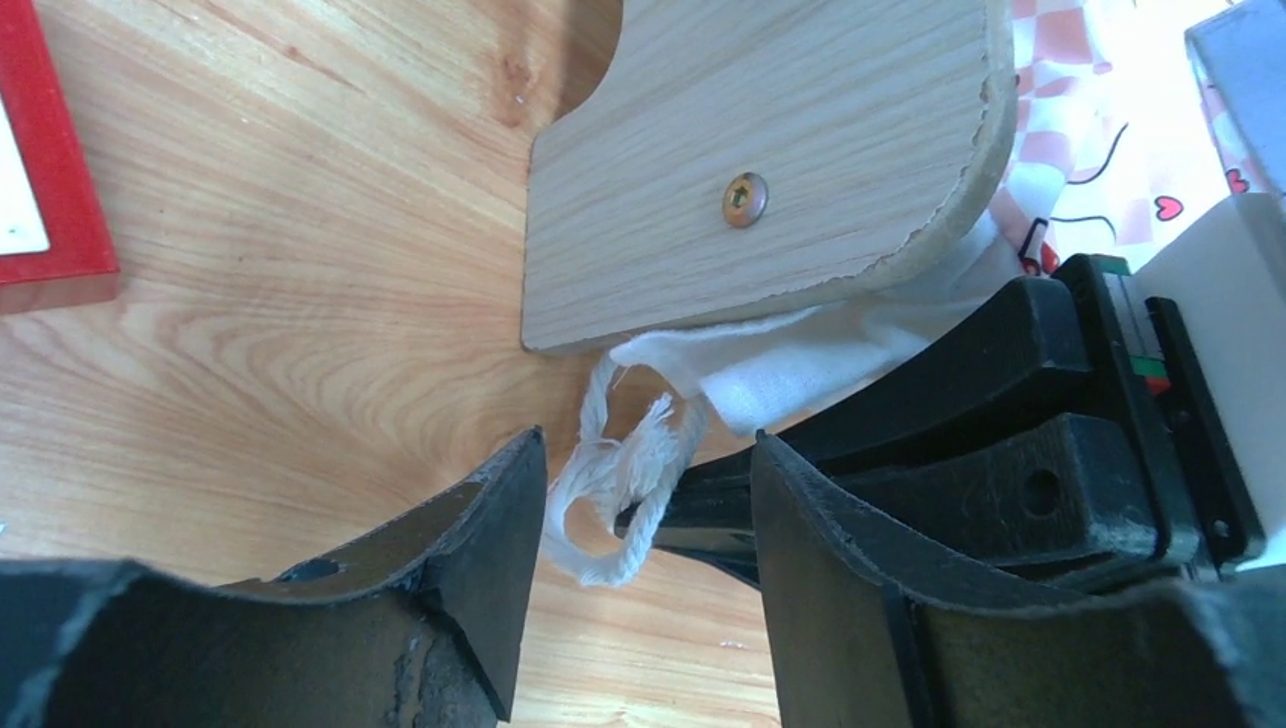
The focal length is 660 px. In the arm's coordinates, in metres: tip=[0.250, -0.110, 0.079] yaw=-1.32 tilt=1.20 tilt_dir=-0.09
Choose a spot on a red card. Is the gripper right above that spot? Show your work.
Red card: at (59, 273)
Going straight down, the gripper lands at: (495, 458)
Gap right in the image ≈ -0.105 m
Gap up in the image ≈ 0.028 m
Image right, in the arm's axes = (cos(yaw), sin(yaw)) = (cos(-1.32), sin(-1.32)) = (0.248, -0.969)
Image up, in the arm's axes = (-sin(yaw), cos(yaw)) = (0.969, 0.248)
Move = gap right · image right + gap up · image up = -0.105 · (0.248, -0.969) + 0.028 · (0.969, 0.248) = (0.001, 0.109) m
Target = tip + move = (0.250, -0.110) + (0.001, 0.109) = (0.251, -0.001) m
Length of the move = √(0.001² + 0.109²) = 0.109 m
Lined up (within 0.02 m)? 0.109 ≥ 0.02, so no
